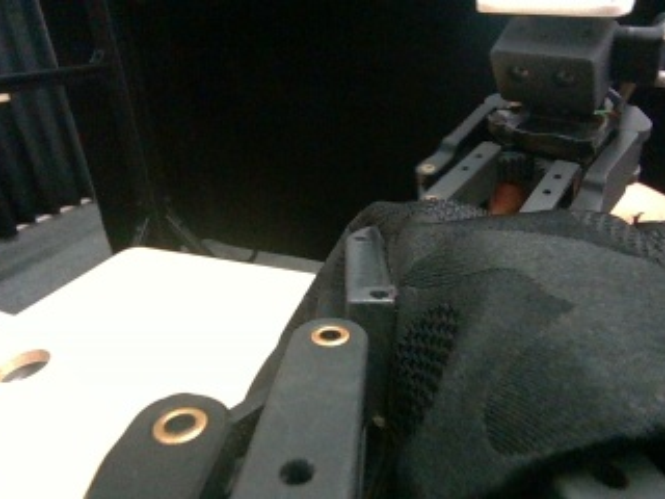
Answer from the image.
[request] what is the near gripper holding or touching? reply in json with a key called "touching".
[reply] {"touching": "black fabric with mesh patches"}
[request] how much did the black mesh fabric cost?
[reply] there's no way to tell the price from the photo.
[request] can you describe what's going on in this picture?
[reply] a robot gripper is up close to a bunched-up black fabric item with mesh patches, over a white tabletop. another dark robot gripper is on the far side of the fabric at the upper right. the background is mostly black, with a dark curtain and grey floor off to the left.
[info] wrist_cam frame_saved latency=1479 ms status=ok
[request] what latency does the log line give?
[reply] 1479 ms
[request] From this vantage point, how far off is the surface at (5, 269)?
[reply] I'd say 1921 mm.
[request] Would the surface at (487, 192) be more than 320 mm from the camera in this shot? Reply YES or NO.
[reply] NO.
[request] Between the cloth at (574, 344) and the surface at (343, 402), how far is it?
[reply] About 31 mm.
